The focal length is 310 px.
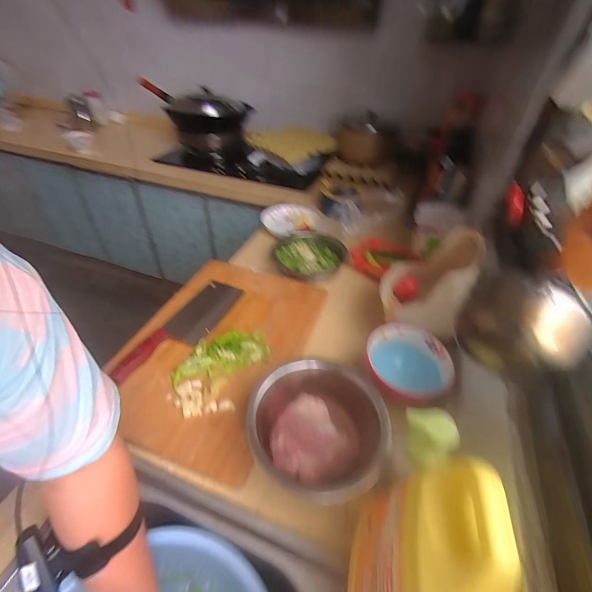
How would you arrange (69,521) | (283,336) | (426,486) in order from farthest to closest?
1. (283,336)
2. (69,521)
3. (426,486)

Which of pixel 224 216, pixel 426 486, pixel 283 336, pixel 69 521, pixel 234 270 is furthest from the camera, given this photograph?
pixel 224 216

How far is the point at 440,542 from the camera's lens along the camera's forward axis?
0.23 m

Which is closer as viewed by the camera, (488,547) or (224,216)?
(488,547)

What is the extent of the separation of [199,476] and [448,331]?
1.467 ft

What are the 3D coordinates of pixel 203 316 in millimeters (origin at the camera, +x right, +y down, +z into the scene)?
(-207, 47, 699)

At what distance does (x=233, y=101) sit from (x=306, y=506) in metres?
1.68

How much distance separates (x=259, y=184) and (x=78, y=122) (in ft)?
3.43

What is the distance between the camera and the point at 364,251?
2.757ft

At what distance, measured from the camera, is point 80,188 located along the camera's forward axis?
1.59 meters

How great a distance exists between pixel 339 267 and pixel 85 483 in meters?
0.64

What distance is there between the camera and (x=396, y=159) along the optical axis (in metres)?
1.38

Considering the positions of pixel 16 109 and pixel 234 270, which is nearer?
pixel 234 270

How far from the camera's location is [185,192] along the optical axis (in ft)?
4.60

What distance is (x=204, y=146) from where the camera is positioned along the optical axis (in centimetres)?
145.1

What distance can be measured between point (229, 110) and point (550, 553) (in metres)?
1.78

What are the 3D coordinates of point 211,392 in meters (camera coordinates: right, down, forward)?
(-0.136, 0.156, 0.503)

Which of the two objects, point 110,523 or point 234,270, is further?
point 234,270

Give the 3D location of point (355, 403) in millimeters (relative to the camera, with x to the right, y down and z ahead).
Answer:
(90, 162, 470)

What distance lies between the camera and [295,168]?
140.9 centimetres

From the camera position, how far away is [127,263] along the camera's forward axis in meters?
1.89

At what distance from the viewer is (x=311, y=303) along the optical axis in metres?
0.69

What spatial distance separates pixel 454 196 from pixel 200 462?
0.92 meters
